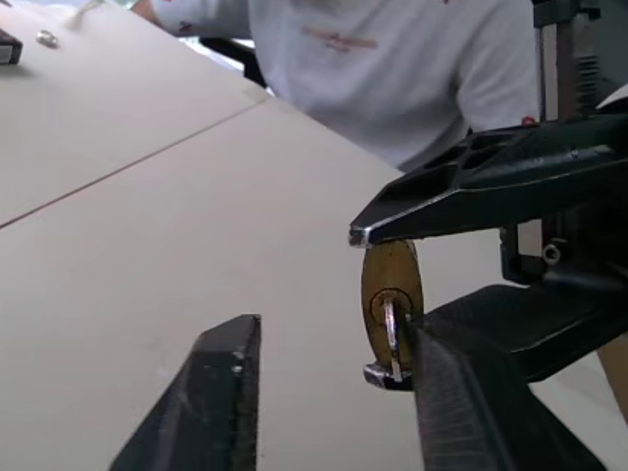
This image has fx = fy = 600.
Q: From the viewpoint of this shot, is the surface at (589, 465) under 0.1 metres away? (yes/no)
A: Yes.
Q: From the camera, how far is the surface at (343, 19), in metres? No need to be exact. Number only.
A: 0.83
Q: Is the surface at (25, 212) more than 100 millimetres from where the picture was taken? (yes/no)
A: Yes.
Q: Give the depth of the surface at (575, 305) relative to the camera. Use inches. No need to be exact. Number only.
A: 5
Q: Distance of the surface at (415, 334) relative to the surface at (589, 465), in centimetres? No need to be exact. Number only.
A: 3
